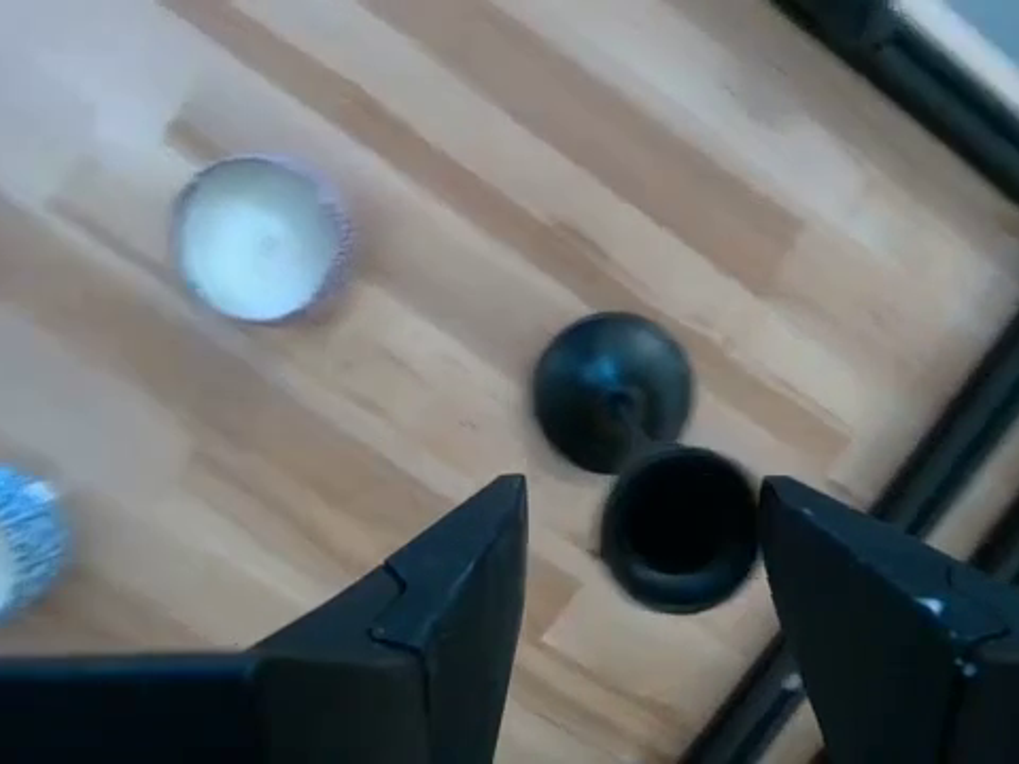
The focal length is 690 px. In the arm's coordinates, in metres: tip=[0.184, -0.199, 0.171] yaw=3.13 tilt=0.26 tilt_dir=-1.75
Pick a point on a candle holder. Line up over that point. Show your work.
Candle holder: pixel (612, 383)
Where the gripper would land: (643, 468)
Offset right in the picture: about 0.005 m (as if seen from straight overhead; perspective puts the point's pixel left of the landing spot)
Offset up in the picture: about -0.001 m
Picture right, in the arm's axes = (cos(yaw), sin(yaw)) = (cos(3.13), sin(3.13)) = (-1.000, 0.012)
Picture up, in the arm's axes = (-sin(yaw), cos(yaw)) = (-0.012, -1.000)
Move = offset right * picture right + offset up * picture up = 0.005 * (-1.000, 0.012) + (-0.001) * (-0.012, -1.000) = (-0.005, 0.001) m
Target = tip + move = (0.184, -0.199) + (-0.005, 0.001) = (0.179, -0.198) m
Distance to move = sqrt((-0.005)^2 + 0.001^2) = 0.005 m
Already lined up (within 0.02 m)? 0.005 < 0.02, so yes
